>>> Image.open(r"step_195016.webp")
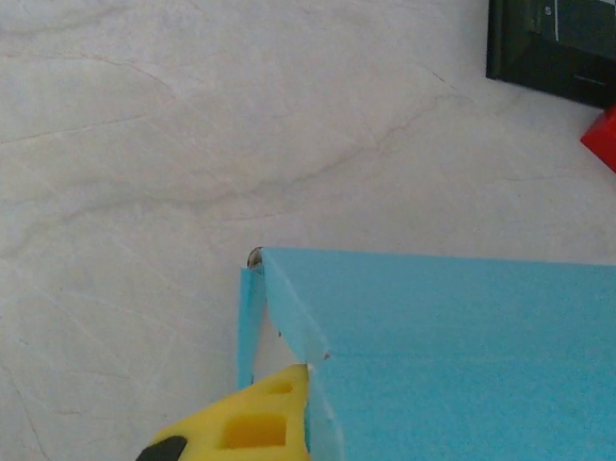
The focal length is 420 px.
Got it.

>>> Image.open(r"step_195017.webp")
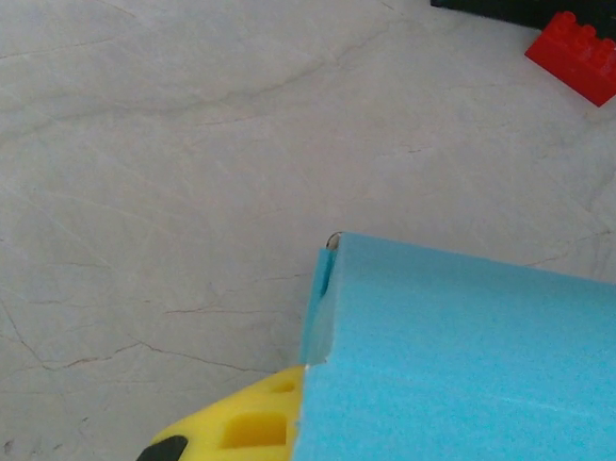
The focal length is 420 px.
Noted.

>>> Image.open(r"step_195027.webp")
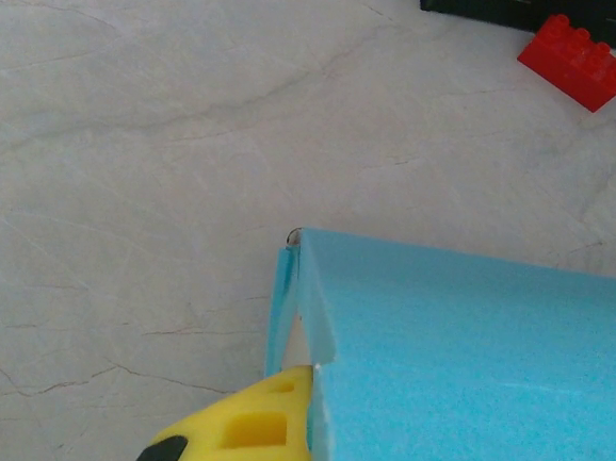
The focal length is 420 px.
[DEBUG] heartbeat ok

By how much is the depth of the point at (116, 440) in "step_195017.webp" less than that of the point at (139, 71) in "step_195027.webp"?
6.7 cm
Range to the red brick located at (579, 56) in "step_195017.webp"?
27.2 cm
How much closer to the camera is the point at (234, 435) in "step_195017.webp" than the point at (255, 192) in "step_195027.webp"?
14.1 cm
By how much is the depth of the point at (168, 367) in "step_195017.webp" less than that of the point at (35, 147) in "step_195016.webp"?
3.3 cm
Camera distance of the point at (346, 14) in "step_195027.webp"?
27.0 cm
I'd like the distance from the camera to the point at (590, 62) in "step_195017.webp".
27.2 cm
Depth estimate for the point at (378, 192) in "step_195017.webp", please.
22.4 cm
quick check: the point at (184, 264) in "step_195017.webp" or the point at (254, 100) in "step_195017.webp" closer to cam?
The point at (184, 264) in "step_195017.webp"
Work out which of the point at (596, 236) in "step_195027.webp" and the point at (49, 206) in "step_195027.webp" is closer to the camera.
The point at (49, 206) in "step_195027.webp"
